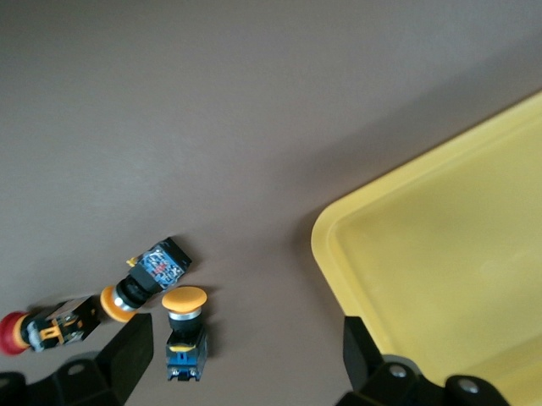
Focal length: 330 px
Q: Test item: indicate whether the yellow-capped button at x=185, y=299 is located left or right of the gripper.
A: left
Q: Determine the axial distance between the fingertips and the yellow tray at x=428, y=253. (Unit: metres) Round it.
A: 0.14
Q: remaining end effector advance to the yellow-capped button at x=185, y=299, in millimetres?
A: 122
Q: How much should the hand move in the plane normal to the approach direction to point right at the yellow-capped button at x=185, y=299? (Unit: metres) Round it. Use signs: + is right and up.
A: -0.07, -0.04
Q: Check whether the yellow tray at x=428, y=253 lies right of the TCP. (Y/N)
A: Y
